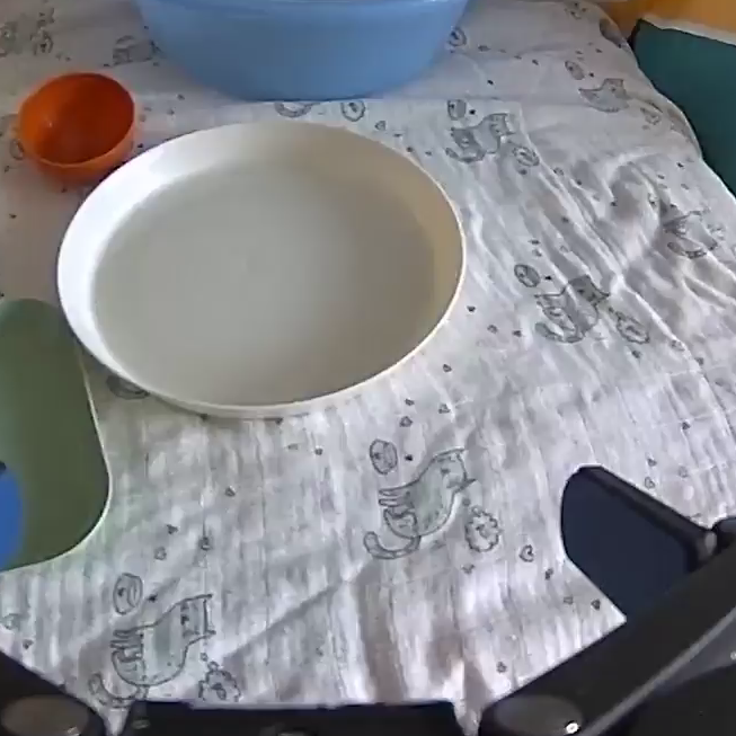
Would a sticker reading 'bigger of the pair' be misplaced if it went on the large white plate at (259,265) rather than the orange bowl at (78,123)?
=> no
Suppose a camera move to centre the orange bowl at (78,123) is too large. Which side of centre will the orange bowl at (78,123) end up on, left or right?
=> right
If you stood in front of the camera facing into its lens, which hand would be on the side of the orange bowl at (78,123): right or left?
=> right
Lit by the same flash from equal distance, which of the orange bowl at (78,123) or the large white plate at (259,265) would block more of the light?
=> the large white plate
